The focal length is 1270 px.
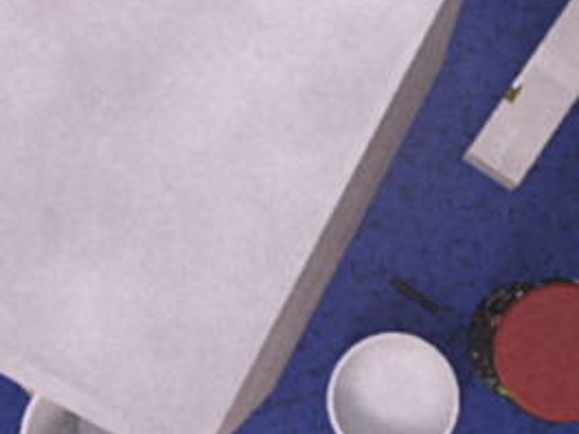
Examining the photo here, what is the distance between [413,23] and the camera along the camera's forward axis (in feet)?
1.52

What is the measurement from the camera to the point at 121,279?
465 millimetres

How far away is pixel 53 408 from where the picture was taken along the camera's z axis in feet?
2.50

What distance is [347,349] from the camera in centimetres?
80.3

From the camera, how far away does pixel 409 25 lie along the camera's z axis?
465 millimetres

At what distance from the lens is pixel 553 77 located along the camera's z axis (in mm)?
762

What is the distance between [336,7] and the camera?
0.47 meters

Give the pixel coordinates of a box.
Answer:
[573,47]
